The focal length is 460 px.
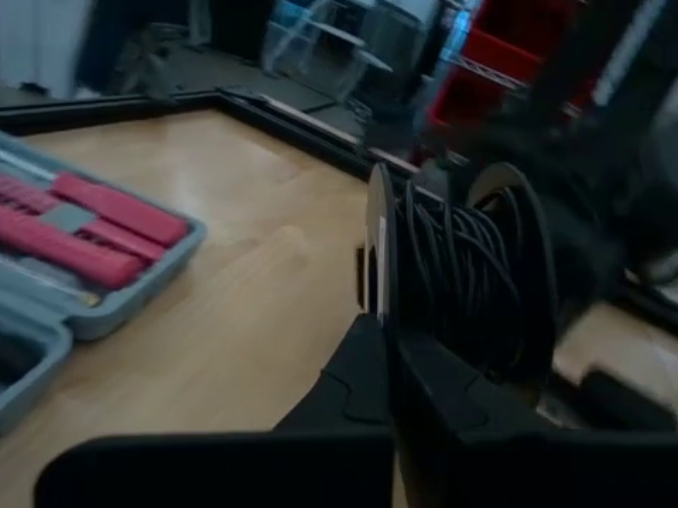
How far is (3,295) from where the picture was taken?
0.672ft

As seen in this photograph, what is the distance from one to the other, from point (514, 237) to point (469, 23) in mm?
1834

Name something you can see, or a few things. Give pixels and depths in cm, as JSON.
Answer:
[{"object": "spool", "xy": [458, 282], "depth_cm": 12.0}]

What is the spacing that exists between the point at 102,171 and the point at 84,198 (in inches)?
3.70

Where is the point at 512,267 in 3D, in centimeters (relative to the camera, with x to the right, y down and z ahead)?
(4.8, 0.4, 12.7)

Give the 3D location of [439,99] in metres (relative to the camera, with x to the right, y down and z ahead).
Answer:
(0.400, -0.612, 1.807)

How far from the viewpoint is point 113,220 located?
0.290 meters

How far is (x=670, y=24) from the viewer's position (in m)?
0.282

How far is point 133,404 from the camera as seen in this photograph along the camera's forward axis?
0.692 ft

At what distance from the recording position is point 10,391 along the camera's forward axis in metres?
0.168

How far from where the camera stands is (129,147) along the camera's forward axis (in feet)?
1.416

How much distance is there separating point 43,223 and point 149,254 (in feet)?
0.191

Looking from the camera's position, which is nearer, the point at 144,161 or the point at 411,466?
the point at 411,466

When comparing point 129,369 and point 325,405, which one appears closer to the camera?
point 325,405

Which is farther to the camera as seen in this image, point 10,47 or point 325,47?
point 325,47

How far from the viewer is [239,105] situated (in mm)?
619

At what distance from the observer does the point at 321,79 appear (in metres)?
4.413

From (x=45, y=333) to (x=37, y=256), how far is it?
67 mm
